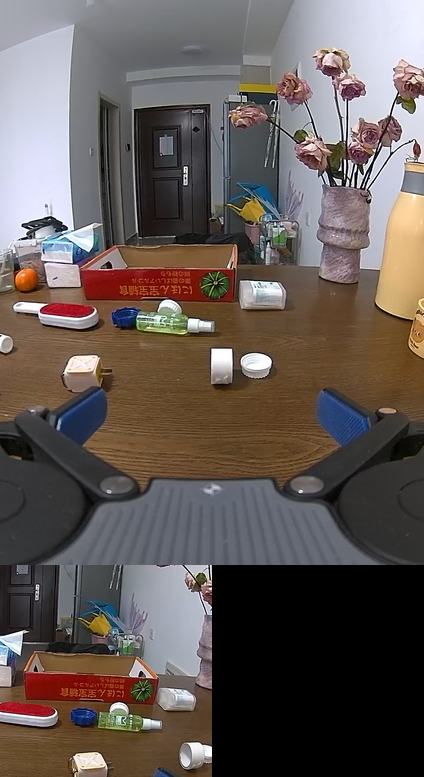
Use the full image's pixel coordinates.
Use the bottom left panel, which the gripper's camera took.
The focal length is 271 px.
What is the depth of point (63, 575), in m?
4.515
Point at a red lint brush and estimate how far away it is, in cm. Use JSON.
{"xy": [15, 712], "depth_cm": 52.6}
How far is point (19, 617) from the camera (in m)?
4.766
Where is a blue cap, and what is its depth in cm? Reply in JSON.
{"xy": [83, 716], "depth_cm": 53.9}
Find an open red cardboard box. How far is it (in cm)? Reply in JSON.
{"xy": [90, 683], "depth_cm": 63.6}
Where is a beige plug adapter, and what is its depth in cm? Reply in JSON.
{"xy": [89, 768], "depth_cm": 36.3}
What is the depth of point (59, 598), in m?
4.677
